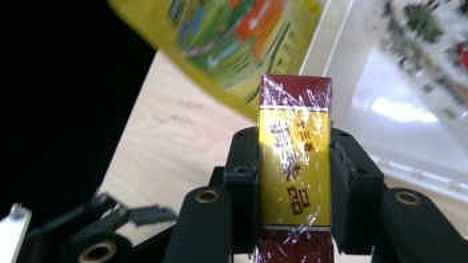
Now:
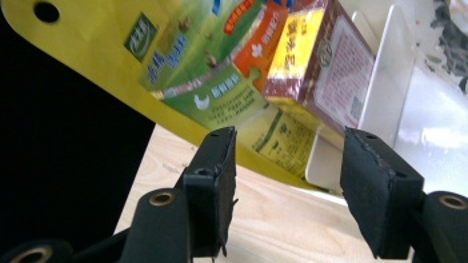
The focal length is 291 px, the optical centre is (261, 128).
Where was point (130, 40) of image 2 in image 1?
[170, 11]
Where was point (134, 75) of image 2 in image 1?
[171, 38]
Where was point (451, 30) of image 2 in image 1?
[394, 21]
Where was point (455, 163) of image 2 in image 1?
[390, 122]
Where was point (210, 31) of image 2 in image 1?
[220, 6]
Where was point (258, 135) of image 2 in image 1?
[249, 89]
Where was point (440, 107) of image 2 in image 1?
[386, 80]
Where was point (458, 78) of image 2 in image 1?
[399, 58]
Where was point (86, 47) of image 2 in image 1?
[146, 14]
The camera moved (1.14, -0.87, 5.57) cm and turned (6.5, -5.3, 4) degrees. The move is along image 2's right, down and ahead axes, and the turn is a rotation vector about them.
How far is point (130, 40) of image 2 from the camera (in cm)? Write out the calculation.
In image 1: (170, 11)
Lens distortion: small
Corrected for the turn = (170, 11) rotated by (-6.5, 5.3, -4) degrees = (195, 55)
Disparity in x = 195 - 130 = 65 px
Pixels from centre = 195 - 261 = -66 px
Depth = (focal length * move right - pixels from centre * move ahead) / disparity = (291 * 1.14 - (-66) * 5.57) / 65 = (331.74 - (-367.62)) / 65 = 699.36 / 65 = 10.8 cm
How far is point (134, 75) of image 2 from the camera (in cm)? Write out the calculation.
In image 1: (171, 38)
Lens distortion: small
Corrected for the turn = (171, 38) rotated by (-6.5, 5.3, -4) degrees = (197, 80)
Disparity in x = 197 - 134 = 63 px
Pixels from centre = 197 - 261 = -64 px
Depth = (focal length * move right - pixels from centre * move ahead) / disparity = (291 * 1.14 - (-64) * 5.57) / 63 = (331.74 - (-356.48)) / 63 = 688.22 / 63 = 10.9 cm
